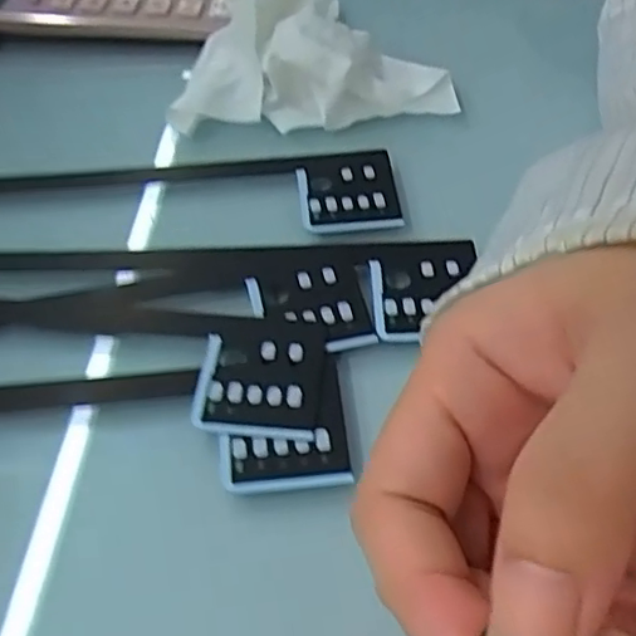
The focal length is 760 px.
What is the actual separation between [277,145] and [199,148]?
32 millimetres

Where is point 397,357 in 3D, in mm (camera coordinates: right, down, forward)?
(26, 13, 246)

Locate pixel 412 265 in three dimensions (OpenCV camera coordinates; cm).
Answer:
(3.3, -1.8, 26.5)

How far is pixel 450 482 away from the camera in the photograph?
0.150 m

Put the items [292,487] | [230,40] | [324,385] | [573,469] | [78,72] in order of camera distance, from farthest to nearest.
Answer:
1. [78,72]
2. [230,40]
3. [324,385]
4. [292,487]
5. [573,469]

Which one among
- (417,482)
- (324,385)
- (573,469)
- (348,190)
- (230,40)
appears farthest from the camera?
(230,40)

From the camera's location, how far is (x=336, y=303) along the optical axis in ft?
0.824

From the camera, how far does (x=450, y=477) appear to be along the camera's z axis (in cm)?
15.0

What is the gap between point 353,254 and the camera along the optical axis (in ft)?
0.889

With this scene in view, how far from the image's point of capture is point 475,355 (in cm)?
15.5

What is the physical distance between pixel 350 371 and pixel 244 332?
36 mm

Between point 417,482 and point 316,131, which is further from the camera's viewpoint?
point 316,131

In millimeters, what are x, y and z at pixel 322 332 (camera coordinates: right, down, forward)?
(1, 5, 245)

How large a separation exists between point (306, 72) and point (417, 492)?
0.699ft

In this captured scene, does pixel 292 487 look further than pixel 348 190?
No

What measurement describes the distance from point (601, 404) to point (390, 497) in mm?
46

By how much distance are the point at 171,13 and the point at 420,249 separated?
182 millimetres

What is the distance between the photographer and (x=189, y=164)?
1.008 ft

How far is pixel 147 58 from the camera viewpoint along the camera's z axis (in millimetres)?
376

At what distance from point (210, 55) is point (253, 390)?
0.559 ft

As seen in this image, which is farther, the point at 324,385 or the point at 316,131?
the point at 316,131

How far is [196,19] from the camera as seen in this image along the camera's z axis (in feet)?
1.179

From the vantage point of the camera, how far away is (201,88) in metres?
0.323
